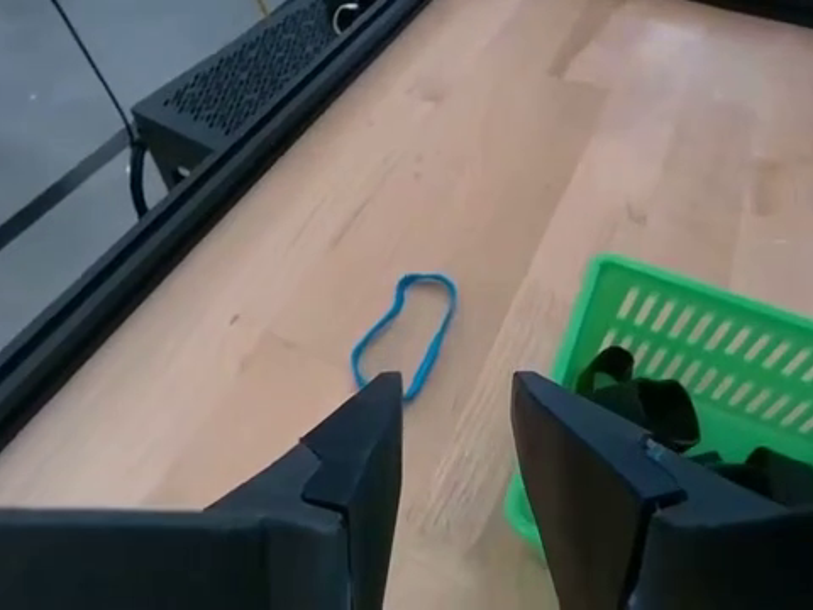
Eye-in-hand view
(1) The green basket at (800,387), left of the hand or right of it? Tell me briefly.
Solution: Right, as far as I can tell.
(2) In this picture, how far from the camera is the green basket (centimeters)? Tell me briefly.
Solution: Approximately 20.7 cm.
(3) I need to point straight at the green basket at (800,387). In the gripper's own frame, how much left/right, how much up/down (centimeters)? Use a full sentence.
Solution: It's 13.8 cm to the right and 4.3 cm down in the gripper's frame.
